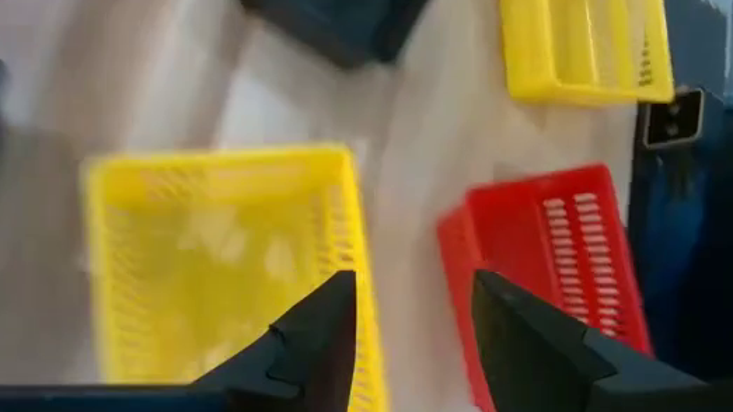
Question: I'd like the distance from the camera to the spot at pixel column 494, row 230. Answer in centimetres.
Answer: 31.9 centimetres

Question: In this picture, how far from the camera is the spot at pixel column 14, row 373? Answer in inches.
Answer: 8.4 inches

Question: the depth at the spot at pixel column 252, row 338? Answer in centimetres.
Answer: 25.3 centimetres

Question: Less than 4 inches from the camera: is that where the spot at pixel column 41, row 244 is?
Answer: no

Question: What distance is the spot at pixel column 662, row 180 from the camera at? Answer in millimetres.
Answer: 379 millimetres

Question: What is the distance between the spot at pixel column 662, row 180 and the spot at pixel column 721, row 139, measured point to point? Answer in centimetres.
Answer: 7.6 centimetres

